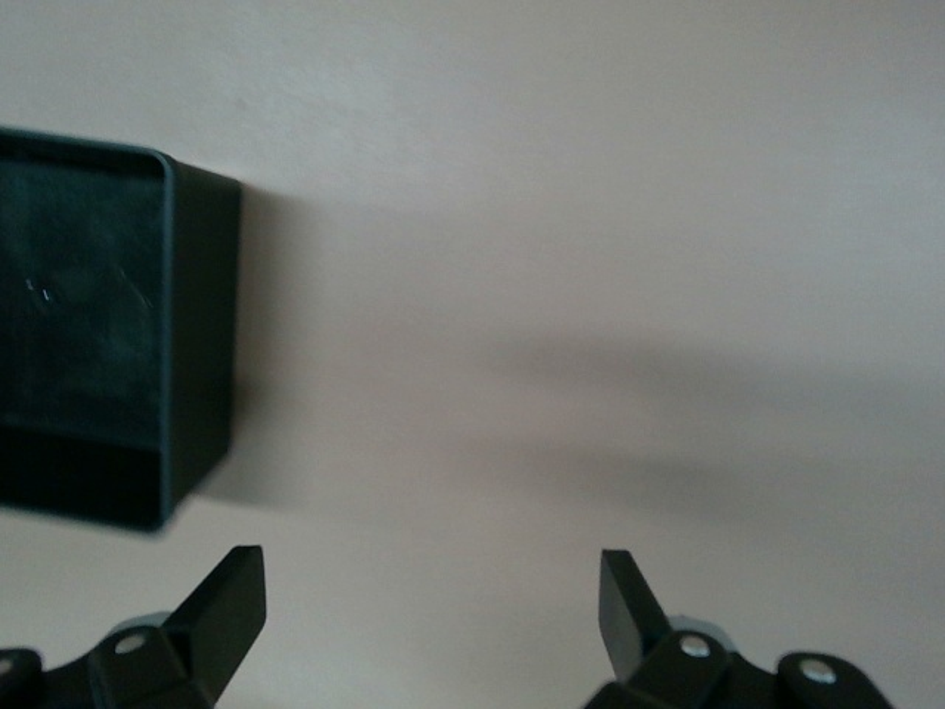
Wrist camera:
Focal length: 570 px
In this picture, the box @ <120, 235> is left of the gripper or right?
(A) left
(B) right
(A)
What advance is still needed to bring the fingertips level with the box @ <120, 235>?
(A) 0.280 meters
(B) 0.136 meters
(A)
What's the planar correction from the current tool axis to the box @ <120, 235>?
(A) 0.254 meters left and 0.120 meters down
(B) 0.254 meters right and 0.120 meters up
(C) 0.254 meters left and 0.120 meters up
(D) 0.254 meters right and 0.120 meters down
(C)
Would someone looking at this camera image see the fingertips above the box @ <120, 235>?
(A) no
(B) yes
(A)
